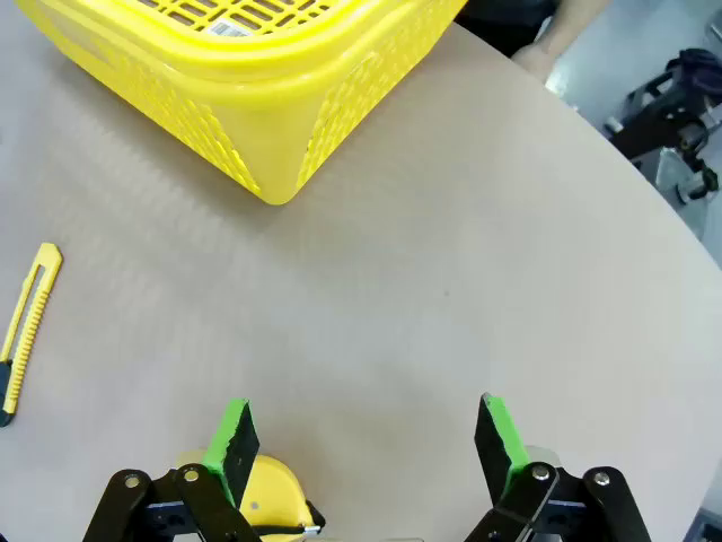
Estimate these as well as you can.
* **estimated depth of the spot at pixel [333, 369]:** 25.0 cm
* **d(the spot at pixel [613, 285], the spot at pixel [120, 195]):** 38.3 cm
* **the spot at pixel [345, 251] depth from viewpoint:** 26.5 cm
